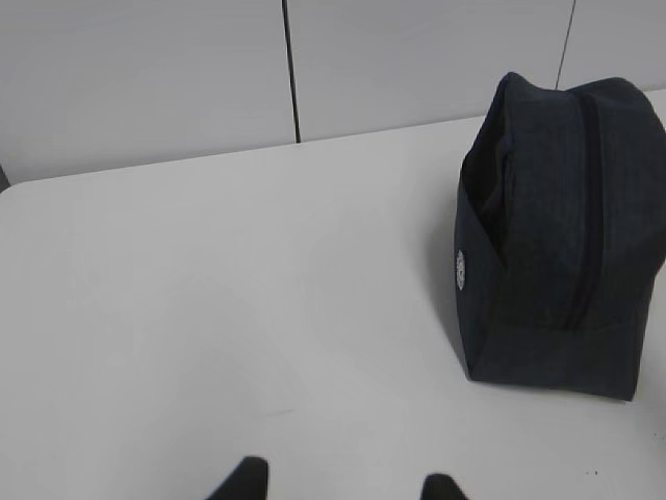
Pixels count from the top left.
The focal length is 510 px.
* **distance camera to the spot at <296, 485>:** 0.356 m
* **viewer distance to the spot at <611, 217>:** 0.318 m
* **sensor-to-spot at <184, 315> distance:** 0.471 m
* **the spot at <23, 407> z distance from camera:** 0.407 m
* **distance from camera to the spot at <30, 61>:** 0.569 m
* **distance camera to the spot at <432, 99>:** 0.700 m
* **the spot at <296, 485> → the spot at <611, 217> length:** 0.273 m
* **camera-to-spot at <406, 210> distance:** 0.571 m
